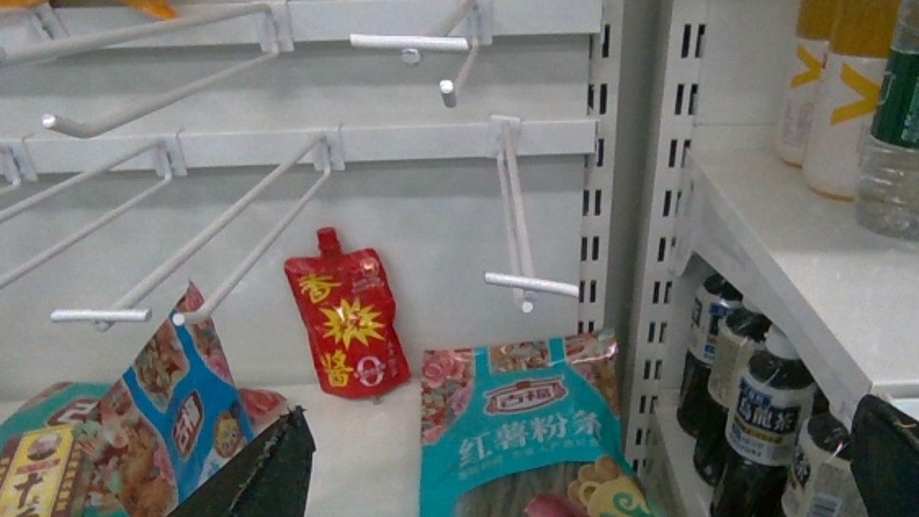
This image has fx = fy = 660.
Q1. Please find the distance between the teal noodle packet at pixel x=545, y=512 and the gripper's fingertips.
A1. 403mm

